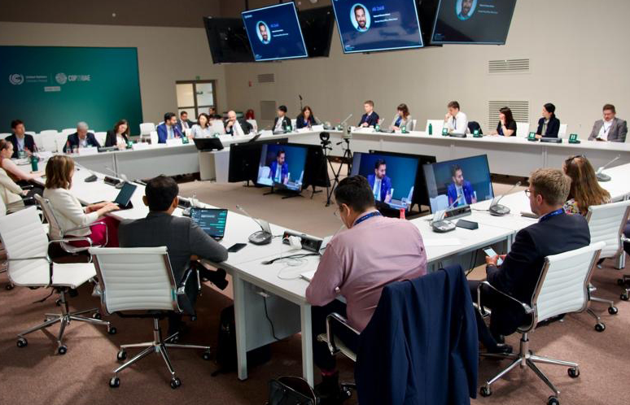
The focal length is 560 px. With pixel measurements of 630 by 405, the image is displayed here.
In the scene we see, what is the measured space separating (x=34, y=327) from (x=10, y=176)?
12.3 feet

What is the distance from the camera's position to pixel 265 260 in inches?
136

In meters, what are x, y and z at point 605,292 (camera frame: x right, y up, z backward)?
(2.43, -0.75, -4.51)

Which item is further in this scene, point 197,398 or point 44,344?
point 44,344

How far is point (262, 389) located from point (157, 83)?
15.0m

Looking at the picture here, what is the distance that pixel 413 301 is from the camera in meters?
2.34

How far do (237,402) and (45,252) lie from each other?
77.9 inches

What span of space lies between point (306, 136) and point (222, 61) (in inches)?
119

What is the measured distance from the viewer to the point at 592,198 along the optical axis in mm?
3987

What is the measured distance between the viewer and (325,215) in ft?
25.0

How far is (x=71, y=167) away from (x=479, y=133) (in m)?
6.68

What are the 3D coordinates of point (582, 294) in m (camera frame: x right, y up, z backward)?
(1.50, -0.52, -3.05)

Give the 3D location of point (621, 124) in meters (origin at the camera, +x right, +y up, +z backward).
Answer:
(4.56, 1.16, -8.07)

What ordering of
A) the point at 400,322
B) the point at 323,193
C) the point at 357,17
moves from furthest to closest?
the point at 323,193 → the point at 357,17 → the point at 400,322

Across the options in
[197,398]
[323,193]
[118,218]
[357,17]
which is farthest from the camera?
[323,193]

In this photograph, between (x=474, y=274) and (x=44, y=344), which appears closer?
(x=44, y=344)

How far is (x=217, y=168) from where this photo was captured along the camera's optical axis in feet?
31.7

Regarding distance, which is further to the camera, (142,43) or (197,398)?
(142,43)

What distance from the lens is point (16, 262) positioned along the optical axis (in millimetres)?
4051

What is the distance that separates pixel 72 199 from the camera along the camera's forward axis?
15.3ft

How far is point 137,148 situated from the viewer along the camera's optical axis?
9.49 meters

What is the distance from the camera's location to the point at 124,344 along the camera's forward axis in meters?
3.94

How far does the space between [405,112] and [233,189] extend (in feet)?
11.7
